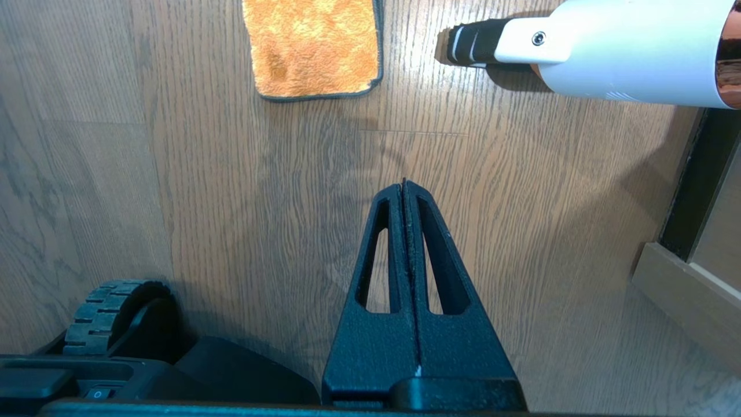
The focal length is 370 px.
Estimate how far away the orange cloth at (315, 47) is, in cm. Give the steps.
Physical size ≈ 13.7 cm
Endpoints: (251, 49), (378, 46)
Apparent size = √((378 - 251)² + (49 - 46)²) = 127 px
Depth = focal length · physical size / apparent size = 370 · 13.7 / 127 = 39.9 cm
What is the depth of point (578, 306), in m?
0.513
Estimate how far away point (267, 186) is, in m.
0.457
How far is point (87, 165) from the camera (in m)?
0.458
